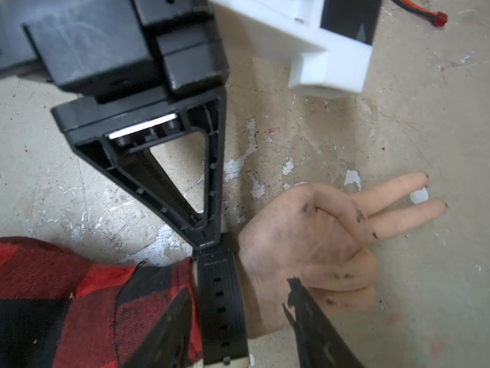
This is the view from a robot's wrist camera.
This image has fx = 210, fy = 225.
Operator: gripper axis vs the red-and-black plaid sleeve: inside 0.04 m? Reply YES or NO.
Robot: NO
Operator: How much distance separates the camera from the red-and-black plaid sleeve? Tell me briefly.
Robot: I'd estimate 0.105 m.
